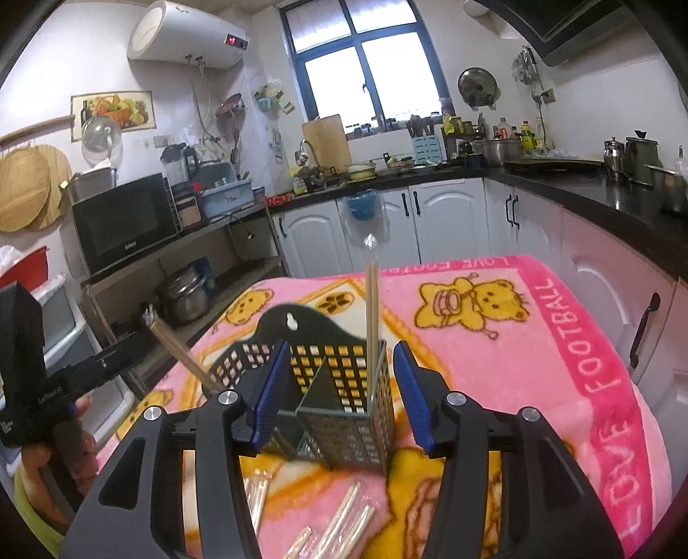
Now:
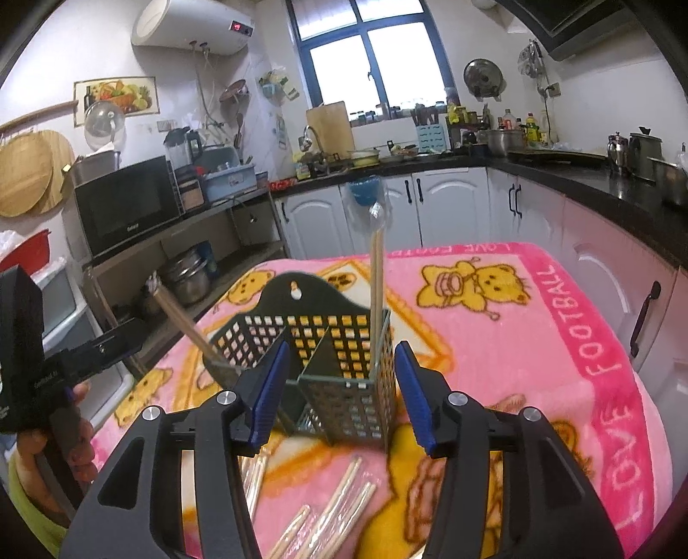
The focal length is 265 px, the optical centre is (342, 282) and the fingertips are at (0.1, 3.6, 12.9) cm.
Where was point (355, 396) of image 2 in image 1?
[352, 426]
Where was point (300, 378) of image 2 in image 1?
[298, 410]
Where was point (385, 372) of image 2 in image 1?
[381, 402]
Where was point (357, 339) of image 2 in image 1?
[354, 368]
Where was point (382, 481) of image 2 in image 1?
[381, 504]
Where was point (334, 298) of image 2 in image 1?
[330, 329]
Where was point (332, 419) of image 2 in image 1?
[331, 447]
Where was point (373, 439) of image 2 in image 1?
[371, 464]
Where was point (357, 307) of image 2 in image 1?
[353, 338]
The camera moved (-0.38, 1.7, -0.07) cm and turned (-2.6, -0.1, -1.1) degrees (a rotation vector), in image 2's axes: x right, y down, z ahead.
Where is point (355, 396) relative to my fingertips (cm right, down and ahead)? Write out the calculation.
Match in image 1: (352, 426)
Lens distortion: too large to triangulate
Depth by eye ≈ 18.5 cm
Right of the camera ≈ 1.0 cm
Down from the camera ≈ 8.6 cm
Offset = (right, down, depth) - fingertips = (1.0, 8.6, 18.5) - (0.1, 3.6, 12.9) = (0.9, 5.0, 5.6) cm
Between the fingers? no
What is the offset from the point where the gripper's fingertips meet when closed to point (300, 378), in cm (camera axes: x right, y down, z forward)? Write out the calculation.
Match in image 1: (298, 410)
Lens distortion: too large to triangulate
Depth by eye ≈ 19.3 cm
Right of the camera ≈ -3.2 cm
Down from the camera ≈ 7.4 cm
Offset = (right, down, depth) - fingertips = (-3.2, 7.4, 19.3) - (0.1, 3.6, 12.9) = (-3.3, 3.8, 6.4) cm
Between the fingers? no
